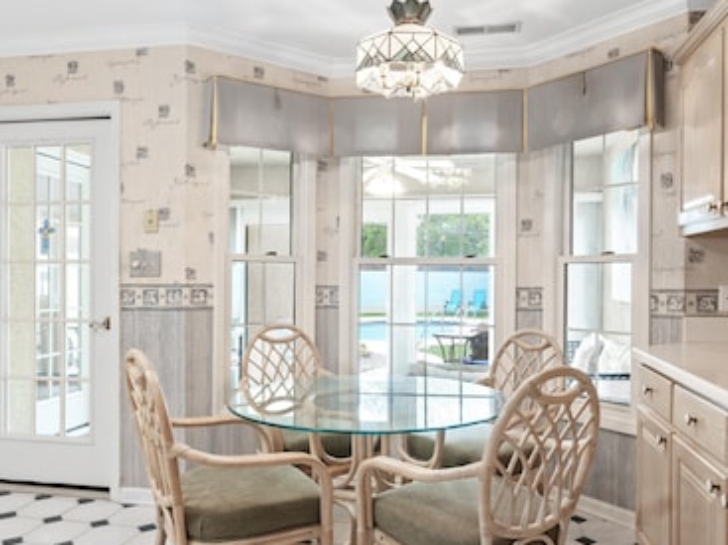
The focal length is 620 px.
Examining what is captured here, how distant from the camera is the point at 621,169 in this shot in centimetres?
316

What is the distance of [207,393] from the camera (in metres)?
3.41

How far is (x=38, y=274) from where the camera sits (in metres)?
3.60

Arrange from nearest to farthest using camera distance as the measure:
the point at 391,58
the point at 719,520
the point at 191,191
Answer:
1. the point at 719,520
2. the point at 391,58
3. the point at 191,191

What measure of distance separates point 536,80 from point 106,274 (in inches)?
102

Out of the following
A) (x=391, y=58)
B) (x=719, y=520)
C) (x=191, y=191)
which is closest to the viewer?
(x=719, y=520)

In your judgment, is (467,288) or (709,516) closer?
(709,516)

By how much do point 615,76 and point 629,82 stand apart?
0.08 meters

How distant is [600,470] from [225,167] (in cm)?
253

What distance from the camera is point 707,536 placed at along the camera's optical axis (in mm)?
1722

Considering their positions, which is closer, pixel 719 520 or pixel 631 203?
pixel 719 520

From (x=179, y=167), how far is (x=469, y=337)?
6.10 feet

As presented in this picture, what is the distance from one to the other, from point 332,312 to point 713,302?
6.71ft

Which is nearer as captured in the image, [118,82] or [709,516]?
[709,516]

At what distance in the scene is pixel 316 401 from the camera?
240 centimetres

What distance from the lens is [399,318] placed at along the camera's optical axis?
3751 millimetres

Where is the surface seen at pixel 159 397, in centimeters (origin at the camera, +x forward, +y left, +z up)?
(183, 59, -37)

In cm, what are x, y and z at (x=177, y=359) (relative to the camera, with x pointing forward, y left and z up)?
(333, 99, -47)

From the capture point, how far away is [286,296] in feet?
12.3

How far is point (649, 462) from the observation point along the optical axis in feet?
7.60

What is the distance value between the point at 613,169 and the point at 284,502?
2338 mm

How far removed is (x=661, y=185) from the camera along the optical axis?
2892mm

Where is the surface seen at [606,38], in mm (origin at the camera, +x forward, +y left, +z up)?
(3118, -1213, 1166)
